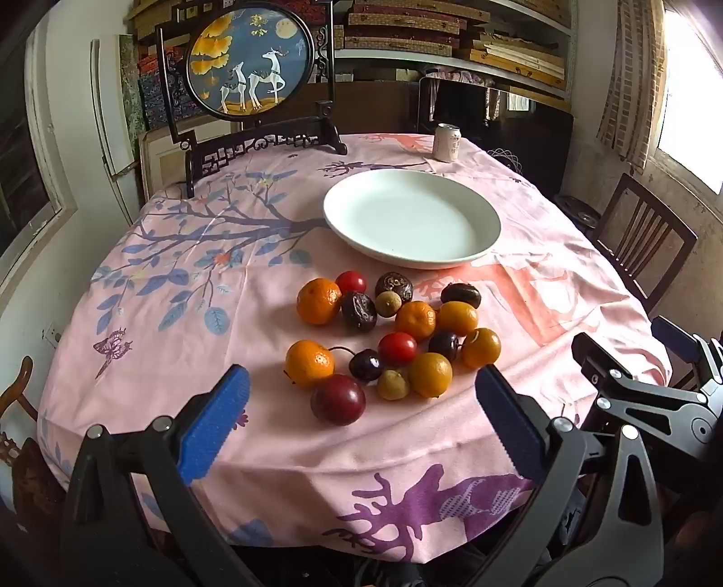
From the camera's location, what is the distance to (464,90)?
101.3 centimetres

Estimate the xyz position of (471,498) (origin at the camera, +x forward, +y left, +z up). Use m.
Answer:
(0.146, -0.080, -0.154)

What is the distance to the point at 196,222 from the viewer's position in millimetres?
413

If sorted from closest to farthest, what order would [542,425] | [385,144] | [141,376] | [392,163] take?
[542,425] → [141,376] → [392,163] → [385,144]

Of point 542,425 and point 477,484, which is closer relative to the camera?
point 542,425

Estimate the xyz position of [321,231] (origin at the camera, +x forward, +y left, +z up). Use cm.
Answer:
(37.5, 5.4, 7.6)

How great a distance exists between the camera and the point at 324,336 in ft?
0.84

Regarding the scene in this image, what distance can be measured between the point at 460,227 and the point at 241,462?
0.39 meters

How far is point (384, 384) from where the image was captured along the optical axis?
206 millimetres

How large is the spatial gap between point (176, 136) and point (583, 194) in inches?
75.40

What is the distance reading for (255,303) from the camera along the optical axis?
0.28 metres

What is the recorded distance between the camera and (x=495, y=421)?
0.287 feet

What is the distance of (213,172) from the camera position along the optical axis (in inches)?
21.74

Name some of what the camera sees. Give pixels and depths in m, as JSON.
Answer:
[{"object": "round deer-painted screen", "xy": [250, 61], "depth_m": 0.420}, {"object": "drink can", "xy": [447, 142], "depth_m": 0.572}]

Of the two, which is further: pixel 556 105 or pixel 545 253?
pixel 556 105

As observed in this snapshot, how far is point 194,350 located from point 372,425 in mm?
185

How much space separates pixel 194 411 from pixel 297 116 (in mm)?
1389

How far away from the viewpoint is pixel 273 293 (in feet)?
0.97
